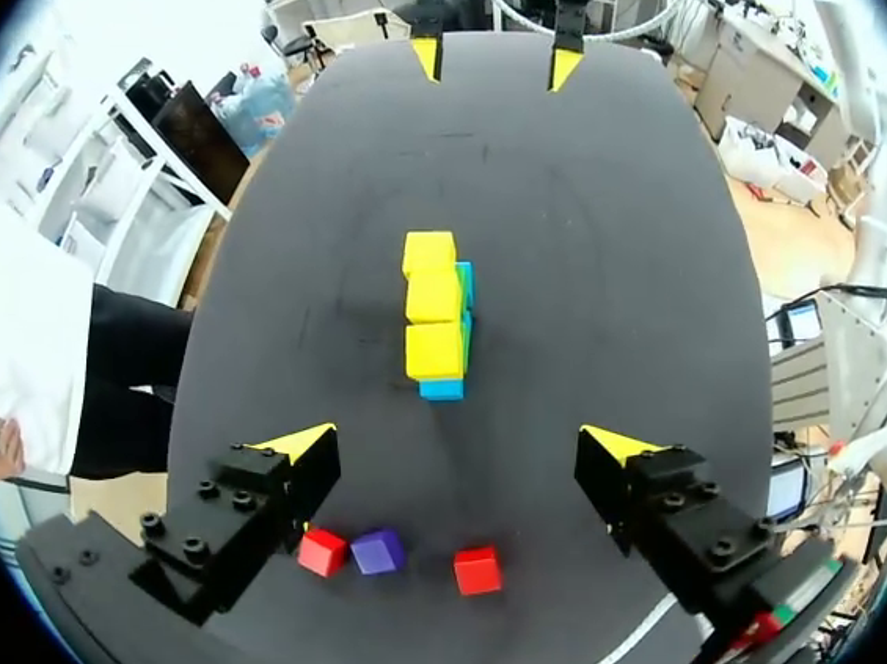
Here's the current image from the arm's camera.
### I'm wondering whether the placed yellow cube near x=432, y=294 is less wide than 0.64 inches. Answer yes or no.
no

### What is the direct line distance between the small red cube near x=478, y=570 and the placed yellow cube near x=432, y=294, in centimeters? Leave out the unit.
20.5

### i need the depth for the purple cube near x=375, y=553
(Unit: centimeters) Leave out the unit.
19.7

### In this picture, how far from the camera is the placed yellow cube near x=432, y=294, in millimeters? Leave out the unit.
205

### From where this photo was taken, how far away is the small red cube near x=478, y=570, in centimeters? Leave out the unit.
18.8

